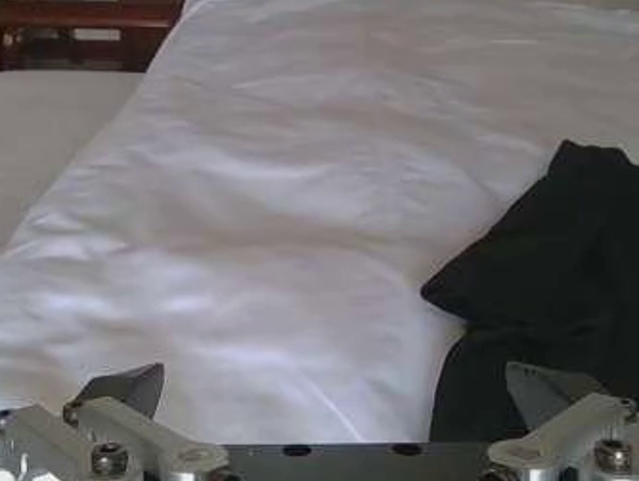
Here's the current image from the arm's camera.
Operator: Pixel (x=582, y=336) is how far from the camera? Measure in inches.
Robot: about 17.2 in
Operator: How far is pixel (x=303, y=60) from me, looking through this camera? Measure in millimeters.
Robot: about 1003 mm
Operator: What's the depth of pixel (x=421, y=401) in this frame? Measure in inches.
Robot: about 15.1 in
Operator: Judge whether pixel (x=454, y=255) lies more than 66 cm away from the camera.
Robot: no
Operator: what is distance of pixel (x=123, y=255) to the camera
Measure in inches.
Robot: about 19.8 in
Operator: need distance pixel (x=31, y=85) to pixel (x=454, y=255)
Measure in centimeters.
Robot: about 122.9 cm
